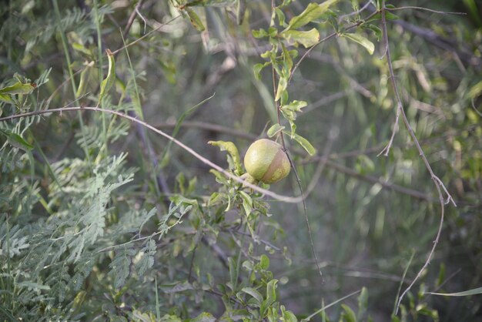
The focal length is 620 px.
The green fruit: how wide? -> 51 millimetres
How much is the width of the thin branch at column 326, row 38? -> 3 millimetres
